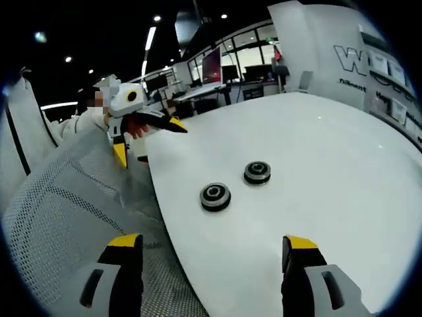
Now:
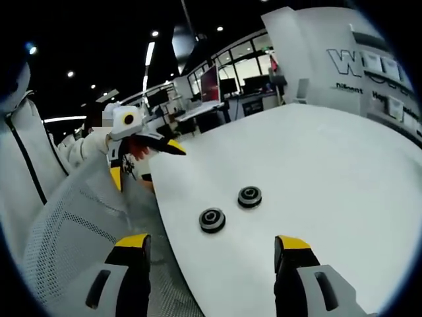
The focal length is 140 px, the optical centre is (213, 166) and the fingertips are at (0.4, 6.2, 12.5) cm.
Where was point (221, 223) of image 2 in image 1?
[226, 201]
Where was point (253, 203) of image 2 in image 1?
[261, 179]
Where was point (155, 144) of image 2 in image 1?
[156, 122]
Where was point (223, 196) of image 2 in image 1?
[227, 172]
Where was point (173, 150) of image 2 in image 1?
[175, 127]
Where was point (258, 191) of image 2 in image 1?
[267, 167]
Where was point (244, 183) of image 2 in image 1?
[249, 160]
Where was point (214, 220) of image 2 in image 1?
[218, 197]
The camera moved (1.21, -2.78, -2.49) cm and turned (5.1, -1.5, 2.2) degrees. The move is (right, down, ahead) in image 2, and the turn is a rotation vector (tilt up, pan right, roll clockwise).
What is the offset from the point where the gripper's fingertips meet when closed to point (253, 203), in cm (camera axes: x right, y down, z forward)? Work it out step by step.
Same point in image 1: (261, 179)
Lens distortion: small
Without the rotation = (261, 179) rotated by (-5.1, 1.5, -2.2) degrees = (266, 190)
Disparity in x = 266 − 253 = 13 px
Pixels from centre = 266 − 213 = 53 px
Depth = (focal length × move right − pixels from centre × move ahead) ÷ disparity = (140 × 1.21 − 53 × (-2.49)) ÷ 13 = (169.4 − (-131.97)) ÷ 13 = 301.37 ÷ 13 = 23.2 cm
Right of the camera ≈ 7.0 cm
Down from the camera ≈ 6.4 cm
From the fingertips = (right, down, depth) − fingertips = (7.0, 6.4, 23.2) − (0.4, 6.2, 12.5) = (6.6, 0.2, 10.7) cm
Would the fingertips close on that exact spot? no
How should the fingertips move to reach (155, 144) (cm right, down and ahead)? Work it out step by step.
Same point in image 1: (156, 122)
Lens distortion: too large to triangulate
Estimated depth ≈ 29.2 cm
Right of the camera ≈ -12.8 cm
Down from the camera ≈ -4.8 cm
From the fingertips = (right, down, depth) − fingertips = (-12.8, -4.8, 29.2) − (0.4, 6.2, 12.5) = (-13.2, -11.0, 16.7) cm
Would the fingertips close on that exact spot? no
